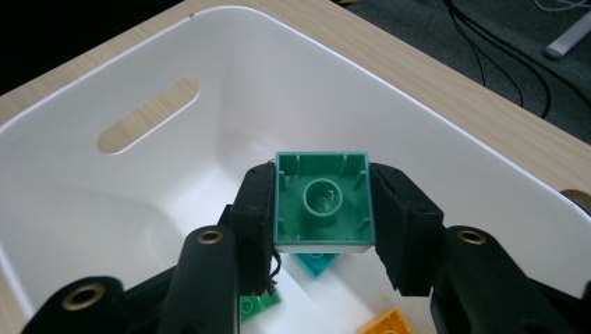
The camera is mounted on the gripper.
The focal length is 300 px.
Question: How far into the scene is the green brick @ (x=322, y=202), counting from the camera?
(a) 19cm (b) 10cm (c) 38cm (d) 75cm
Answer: (b)

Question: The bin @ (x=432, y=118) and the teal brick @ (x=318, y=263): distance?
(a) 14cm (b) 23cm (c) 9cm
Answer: (a)

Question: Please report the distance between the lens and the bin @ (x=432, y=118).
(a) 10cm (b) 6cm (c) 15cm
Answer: (c)

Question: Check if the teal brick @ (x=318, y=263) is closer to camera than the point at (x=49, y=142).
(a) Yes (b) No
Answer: (b)

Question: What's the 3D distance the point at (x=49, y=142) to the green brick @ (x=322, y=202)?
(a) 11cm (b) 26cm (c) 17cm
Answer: (c)

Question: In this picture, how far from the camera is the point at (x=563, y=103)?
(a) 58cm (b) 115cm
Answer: (b)

